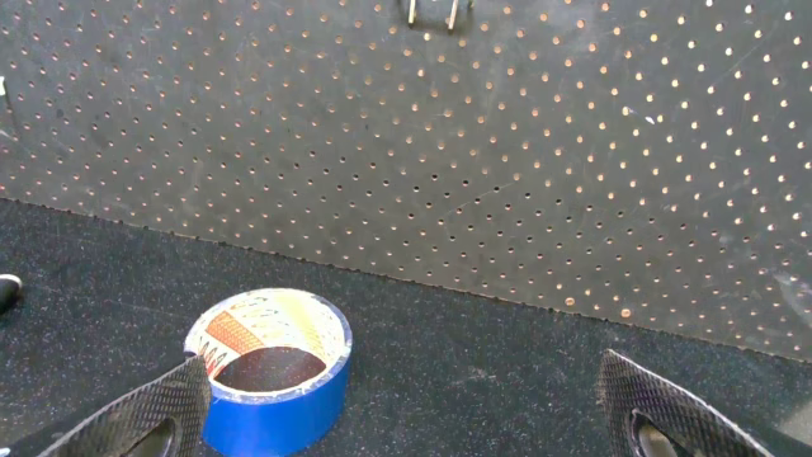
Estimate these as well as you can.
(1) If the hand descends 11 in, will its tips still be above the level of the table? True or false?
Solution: False.
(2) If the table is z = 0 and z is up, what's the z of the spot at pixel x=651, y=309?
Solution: 0.9 in.
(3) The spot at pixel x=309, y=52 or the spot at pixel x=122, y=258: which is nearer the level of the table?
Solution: The spot at pixel x=122, y=258.
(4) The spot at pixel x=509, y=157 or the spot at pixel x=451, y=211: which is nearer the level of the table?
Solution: The spot at pixel x=451, y=211.
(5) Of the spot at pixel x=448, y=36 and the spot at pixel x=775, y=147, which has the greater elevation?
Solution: The spot at pixel x=448, y=36.
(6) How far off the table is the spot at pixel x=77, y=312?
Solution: 0.0 in.
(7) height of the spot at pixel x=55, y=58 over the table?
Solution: 5.5 in.
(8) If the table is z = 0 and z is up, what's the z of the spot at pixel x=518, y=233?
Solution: 2.7 in.
